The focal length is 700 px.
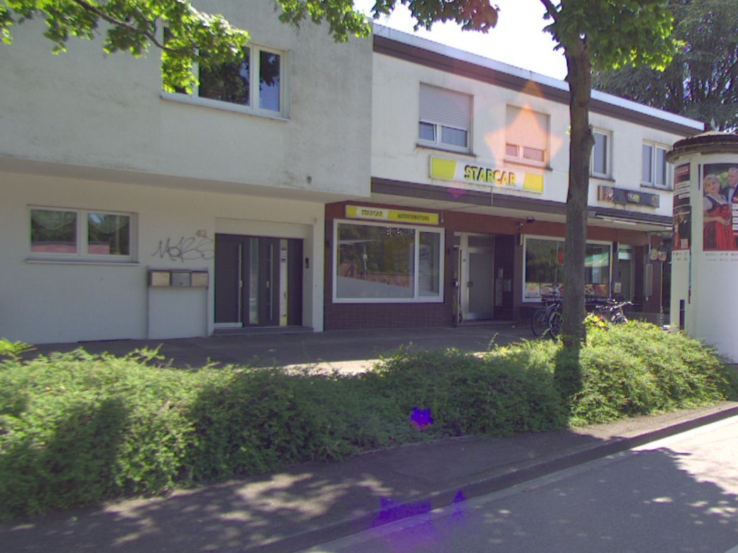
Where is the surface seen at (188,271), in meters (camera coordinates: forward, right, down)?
(14.99, -3.72, -0.08)

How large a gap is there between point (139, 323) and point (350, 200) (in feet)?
19.1

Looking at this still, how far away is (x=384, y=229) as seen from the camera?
21.7 meters

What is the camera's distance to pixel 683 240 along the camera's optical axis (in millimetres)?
11916

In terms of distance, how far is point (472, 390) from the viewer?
7239 mm

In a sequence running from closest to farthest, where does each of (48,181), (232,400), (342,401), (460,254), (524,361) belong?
(232,400) → (342,401) → (524,361) → (48,181) → (460,254)

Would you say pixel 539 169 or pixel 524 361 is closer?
pixel 524 361

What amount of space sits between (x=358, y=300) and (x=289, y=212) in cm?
281

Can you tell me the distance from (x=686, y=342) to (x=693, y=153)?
3792 millimetres

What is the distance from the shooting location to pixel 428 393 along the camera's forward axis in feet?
24.1

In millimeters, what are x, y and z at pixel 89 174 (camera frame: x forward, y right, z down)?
(13340, -5049, -1772)

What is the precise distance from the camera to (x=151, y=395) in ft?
18.7

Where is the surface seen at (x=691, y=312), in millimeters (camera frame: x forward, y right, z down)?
(11806, 5669, 598)

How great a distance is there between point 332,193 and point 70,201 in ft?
16.6

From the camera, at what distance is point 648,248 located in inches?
978

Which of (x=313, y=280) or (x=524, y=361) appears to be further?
(x=313, y=280)

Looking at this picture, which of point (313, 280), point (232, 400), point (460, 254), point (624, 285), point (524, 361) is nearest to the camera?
point (232, 400)

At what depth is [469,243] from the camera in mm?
21045

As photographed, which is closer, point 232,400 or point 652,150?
point 232,400

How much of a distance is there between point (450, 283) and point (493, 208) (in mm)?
2327

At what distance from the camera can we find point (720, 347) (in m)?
10.1

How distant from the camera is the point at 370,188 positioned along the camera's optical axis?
50.6ft

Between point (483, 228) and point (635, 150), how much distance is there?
218 inches
